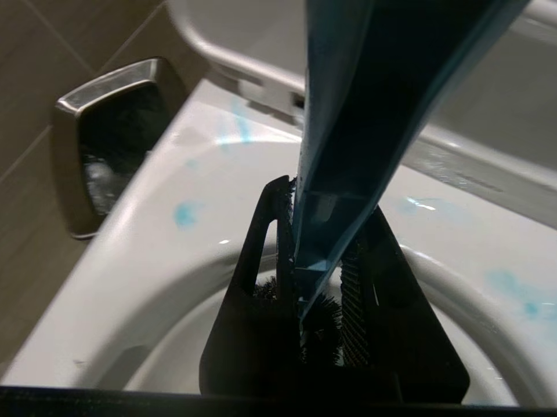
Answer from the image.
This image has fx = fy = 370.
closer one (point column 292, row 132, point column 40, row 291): point column 292, row 132
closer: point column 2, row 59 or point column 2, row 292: point column 2, row 59
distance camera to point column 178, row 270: 0.235 metres
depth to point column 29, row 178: 0.489 metres
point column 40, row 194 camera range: 0.512 metres
